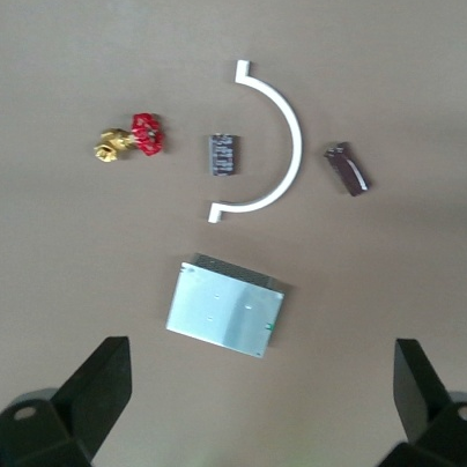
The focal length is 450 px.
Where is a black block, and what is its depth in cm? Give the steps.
Location: (224, 154)
Edge pixels: (223, 134), (223, 175)
Size in pixels = 175 − 134 = 41 px
Real size ≈ 4.8 cm
Depth = focal length × real size ÷ size in pixels = 450 × 4.8 ÷ 41 = 52.7 cm
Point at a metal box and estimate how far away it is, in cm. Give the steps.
Location: (228, 308)
Edge pixels: (174, 288), (277, 321)
Size in pixels = √((277 − 174)² + (321 − 288)²) = 108 px
Real size ≈ 13.5 cm
Depth = focal length × real size ÷ size in pixels = 450 × 13.5 ÷ 108 = 56.2 cm
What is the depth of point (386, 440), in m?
0.647
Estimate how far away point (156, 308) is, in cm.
61.3
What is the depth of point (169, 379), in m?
0.640
